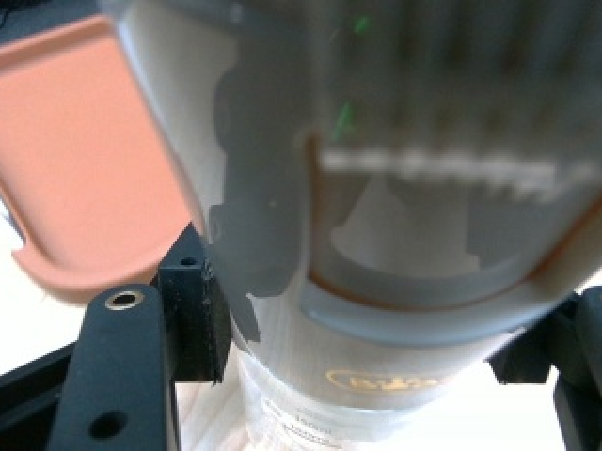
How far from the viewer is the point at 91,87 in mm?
219

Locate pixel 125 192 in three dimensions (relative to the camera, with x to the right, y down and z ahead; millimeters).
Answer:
(-73, -14, 172)

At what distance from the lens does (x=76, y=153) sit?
0.617 ft

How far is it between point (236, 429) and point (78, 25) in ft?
0.794

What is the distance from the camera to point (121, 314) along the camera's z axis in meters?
0.069

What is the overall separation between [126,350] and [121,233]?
10.7 centimetres

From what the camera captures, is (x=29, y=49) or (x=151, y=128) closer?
(x=151, y=128)

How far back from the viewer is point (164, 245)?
14.6 centimetres

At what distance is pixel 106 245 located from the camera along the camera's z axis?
0.153 m

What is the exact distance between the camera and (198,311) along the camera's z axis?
8.2 cm

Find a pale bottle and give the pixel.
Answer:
(439, 188)

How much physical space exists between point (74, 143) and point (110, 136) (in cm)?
1.6

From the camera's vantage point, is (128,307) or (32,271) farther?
(32,271)

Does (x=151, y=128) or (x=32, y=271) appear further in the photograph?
(x=151, y=128)

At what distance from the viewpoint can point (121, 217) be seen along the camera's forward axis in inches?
6.45

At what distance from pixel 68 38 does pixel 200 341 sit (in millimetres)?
232

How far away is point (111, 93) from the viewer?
216 mm

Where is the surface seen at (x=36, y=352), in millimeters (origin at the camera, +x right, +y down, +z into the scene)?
(-143, 69, 223)
